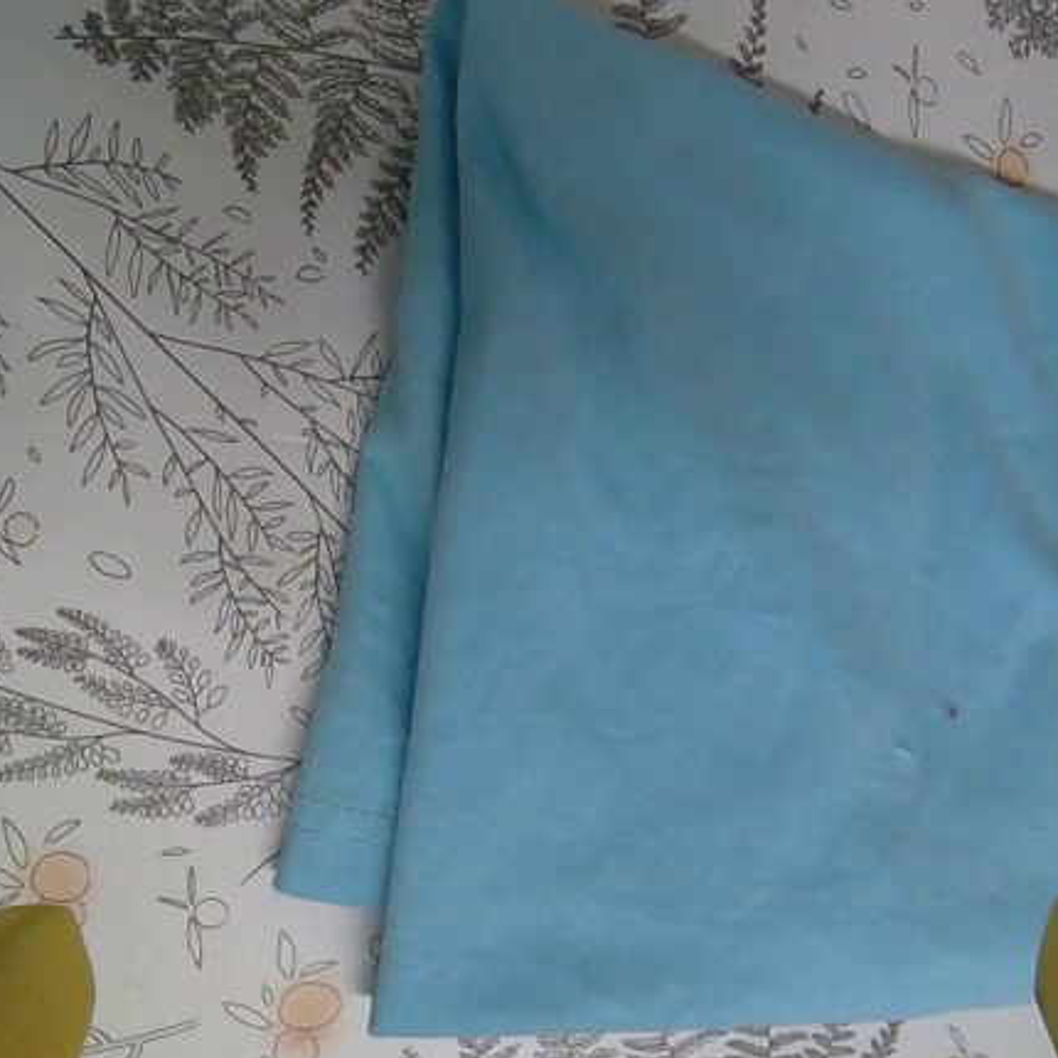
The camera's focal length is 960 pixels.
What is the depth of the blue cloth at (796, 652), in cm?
23.3
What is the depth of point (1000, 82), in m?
0.238
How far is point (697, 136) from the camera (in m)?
0.211
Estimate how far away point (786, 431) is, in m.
0.226
